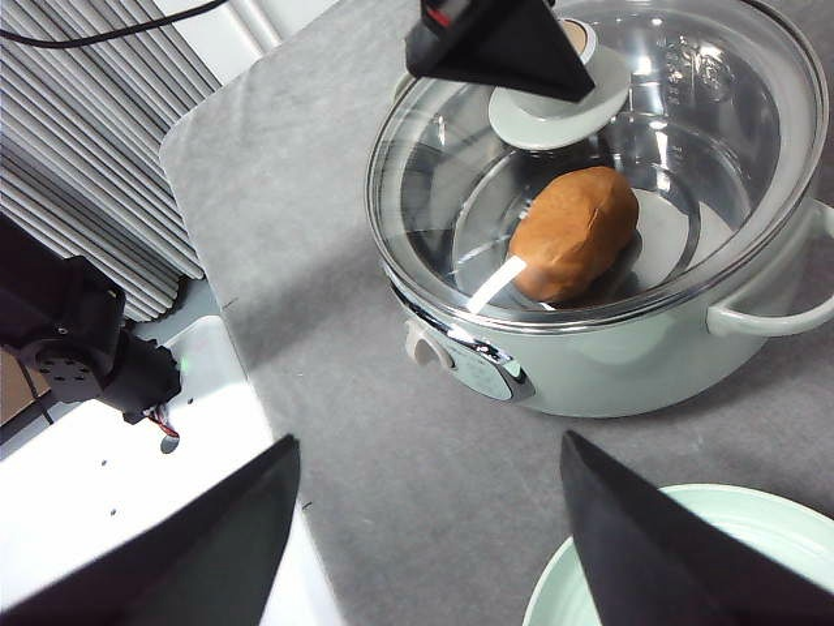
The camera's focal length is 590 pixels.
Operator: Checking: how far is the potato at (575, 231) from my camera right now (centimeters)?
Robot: 33.3 cm
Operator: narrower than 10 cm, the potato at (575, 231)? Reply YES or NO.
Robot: YES
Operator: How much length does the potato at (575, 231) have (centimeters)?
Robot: 8.8 cm
